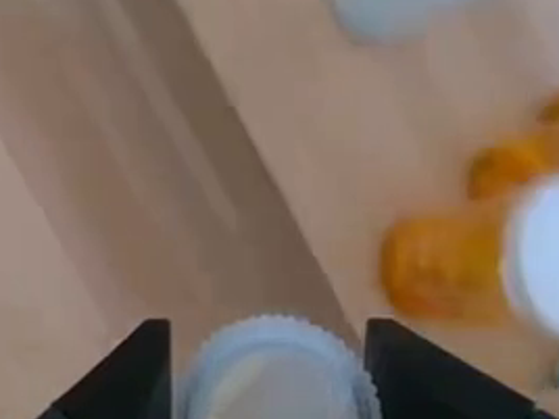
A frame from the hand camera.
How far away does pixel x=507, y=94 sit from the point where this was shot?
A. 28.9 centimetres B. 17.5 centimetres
A. 28.9 centimetres

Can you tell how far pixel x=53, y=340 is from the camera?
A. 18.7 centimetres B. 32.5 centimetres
B. 32.5 centimetres

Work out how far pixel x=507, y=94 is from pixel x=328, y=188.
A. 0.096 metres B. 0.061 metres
A. 0.096 metres

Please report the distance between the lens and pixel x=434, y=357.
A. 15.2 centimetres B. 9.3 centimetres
B. 9.3 centimetres

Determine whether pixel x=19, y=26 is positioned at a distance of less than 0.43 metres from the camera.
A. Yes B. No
A. Yes

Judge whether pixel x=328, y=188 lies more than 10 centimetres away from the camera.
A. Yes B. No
A. Yes

